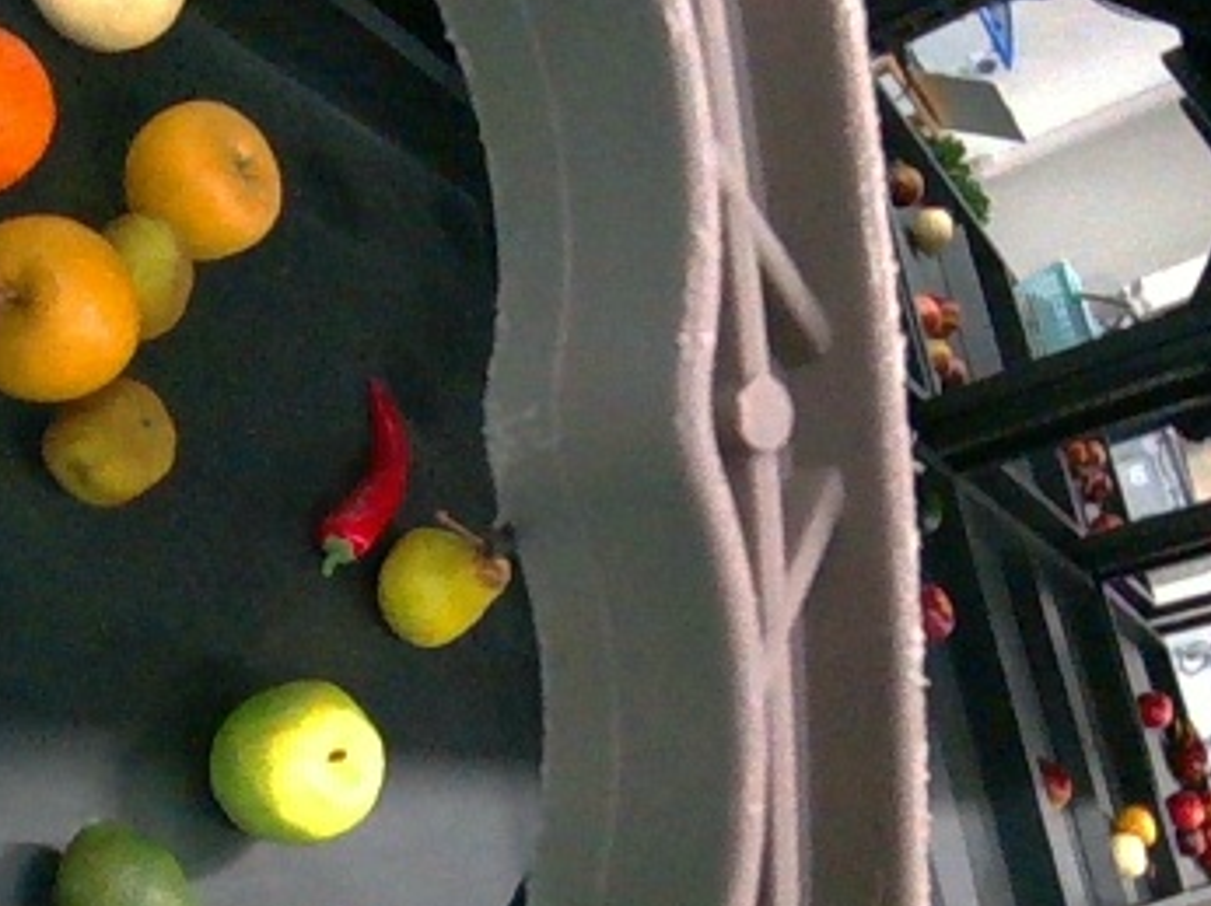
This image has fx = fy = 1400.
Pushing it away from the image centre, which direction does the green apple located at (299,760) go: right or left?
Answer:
Left.
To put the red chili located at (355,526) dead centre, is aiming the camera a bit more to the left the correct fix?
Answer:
Yes.
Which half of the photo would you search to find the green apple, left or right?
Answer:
Left.
